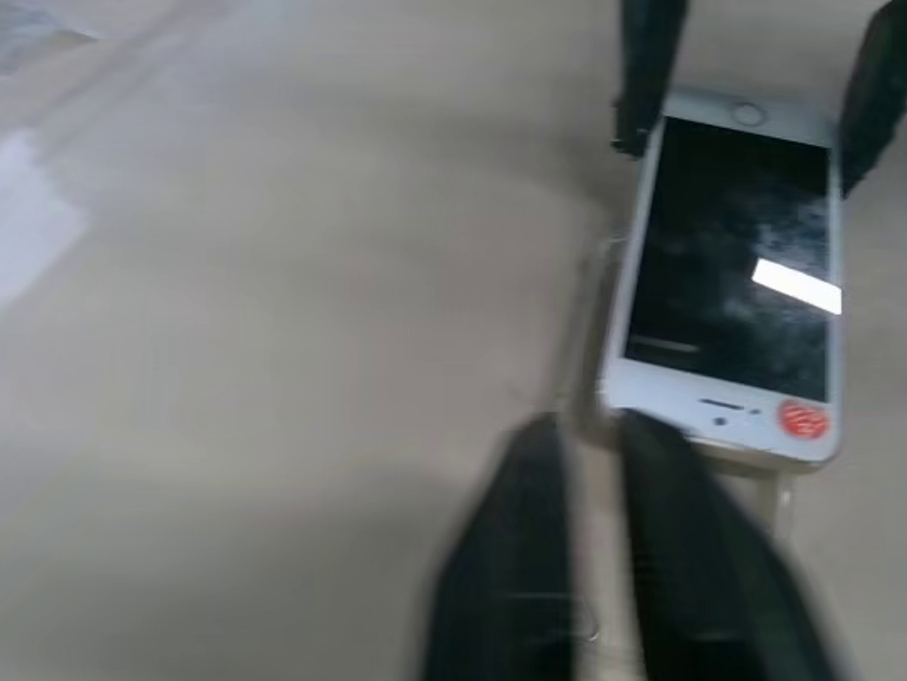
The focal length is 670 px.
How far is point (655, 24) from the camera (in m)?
0.179
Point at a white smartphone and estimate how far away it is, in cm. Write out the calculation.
Location: (724, 328)
Edges: (623, 259), (840, 295)
Size in pixels = √((840 − 623)² + (295 − 259)²) = 220 px
Real size ≈ 5.6 cm
Depth = focal length × real size / size in pixels = 670 × 5.6 / 220 = 17.1 cm
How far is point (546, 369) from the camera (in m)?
0.177
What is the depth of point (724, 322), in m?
0.166
